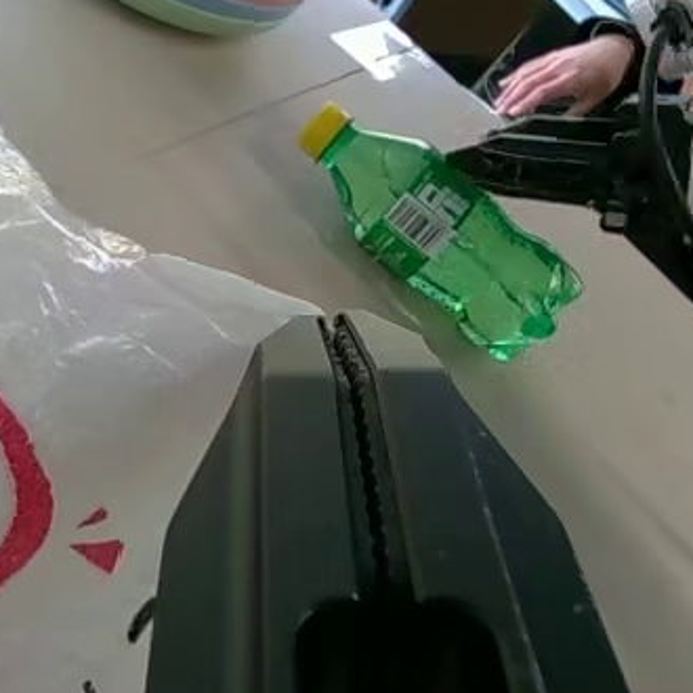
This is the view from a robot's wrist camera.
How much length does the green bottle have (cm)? 16.3cm
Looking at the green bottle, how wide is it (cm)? 5.8cm
